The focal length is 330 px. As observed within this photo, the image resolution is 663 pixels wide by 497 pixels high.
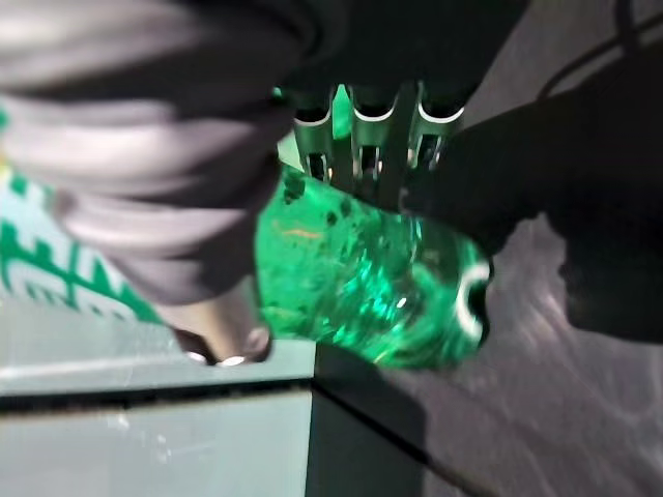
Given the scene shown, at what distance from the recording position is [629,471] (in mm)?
128

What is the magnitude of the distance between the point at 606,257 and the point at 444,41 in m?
0.125

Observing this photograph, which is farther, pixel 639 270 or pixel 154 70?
pixel 639 270

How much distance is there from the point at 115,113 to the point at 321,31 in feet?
0.116

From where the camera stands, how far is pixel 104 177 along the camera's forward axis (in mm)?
50

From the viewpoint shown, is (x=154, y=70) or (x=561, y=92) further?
(x=561, y=92)

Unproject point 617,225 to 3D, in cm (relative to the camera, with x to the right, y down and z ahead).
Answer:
(12.5, -1.6, 13.5)

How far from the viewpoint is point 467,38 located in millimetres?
69

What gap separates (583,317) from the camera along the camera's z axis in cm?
14.3

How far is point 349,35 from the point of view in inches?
2.42

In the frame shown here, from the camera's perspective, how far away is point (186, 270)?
68 mm

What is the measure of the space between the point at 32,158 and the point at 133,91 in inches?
0.82

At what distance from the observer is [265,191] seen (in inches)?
2.56

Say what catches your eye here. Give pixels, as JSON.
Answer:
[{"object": "shiny green packet", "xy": [363, 291]}]

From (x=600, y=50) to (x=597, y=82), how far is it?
0.015 metres

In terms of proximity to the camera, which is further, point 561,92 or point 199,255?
point 561,92

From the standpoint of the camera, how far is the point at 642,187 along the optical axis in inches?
5.06

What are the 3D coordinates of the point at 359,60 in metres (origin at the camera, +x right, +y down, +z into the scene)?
(0.009, -0.044, 0.070)
